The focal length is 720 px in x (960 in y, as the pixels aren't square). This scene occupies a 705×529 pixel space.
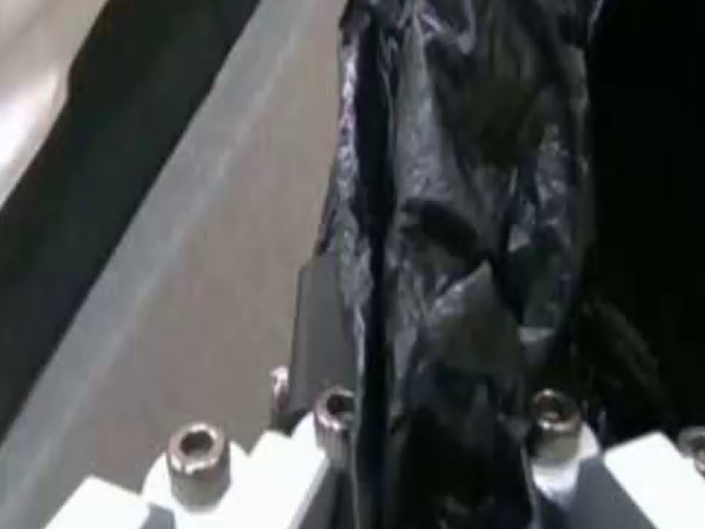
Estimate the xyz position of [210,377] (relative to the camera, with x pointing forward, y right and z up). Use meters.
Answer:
(0.494, -0.098, -0.058)

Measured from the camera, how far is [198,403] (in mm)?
485

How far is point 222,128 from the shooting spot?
0.505m

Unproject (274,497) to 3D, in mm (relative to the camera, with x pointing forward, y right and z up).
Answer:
(88, -9, -21)

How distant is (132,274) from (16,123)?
0.116 m

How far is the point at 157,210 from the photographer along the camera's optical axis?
18.04 inches

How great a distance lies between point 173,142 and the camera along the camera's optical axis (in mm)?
483

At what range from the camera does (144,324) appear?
0.430m

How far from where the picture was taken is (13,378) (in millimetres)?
370

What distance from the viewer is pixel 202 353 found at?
1.587ft

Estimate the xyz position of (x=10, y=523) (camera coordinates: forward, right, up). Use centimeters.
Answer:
(35.9, -17.1, -9.7)

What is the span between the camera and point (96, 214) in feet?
1.370

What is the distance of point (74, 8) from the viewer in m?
0.362
